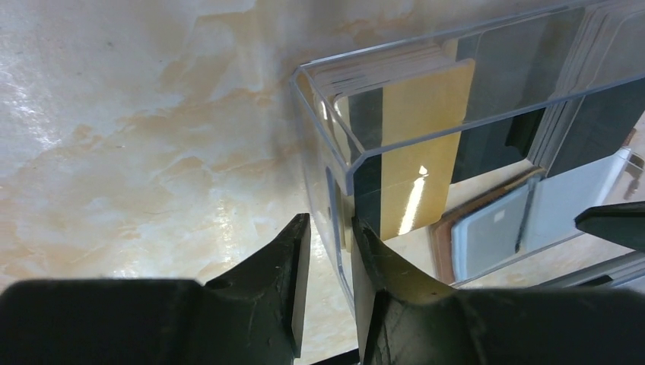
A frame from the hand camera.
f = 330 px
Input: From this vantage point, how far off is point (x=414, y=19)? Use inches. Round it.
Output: Roughly 5 inches.
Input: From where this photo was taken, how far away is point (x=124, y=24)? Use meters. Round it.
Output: It's about 0.10 meters away.
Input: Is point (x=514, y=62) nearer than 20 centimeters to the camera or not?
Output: Yes
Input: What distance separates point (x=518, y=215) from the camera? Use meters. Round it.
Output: Roughly 0.24 meters from the viewpoint.
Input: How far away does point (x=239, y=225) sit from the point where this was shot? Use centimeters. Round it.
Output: The depth is 17 centimeters.
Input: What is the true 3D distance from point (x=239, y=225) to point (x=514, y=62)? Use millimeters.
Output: About 149 millimeters, straight-line.
